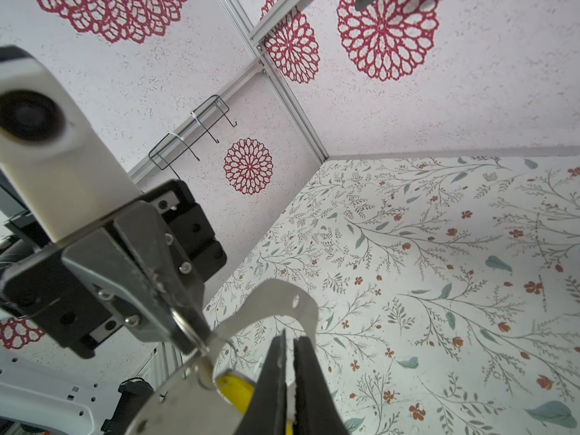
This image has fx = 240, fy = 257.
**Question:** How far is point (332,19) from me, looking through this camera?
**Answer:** 0.526 m

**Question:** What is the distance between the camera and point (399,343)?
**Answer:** 0.348 m

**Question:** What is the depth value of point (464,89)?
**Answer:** 0.453 m

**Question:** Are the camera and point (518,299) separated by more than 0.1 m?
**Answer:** Yep

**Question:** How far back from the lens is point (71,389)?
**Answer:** 0.369 m

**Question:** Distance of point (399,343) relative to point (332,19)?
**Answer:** 0.606 m

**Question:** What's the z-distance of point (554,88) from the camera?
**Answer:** 0.369 m

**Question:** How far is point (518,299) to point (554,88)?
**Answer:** 0.318 m

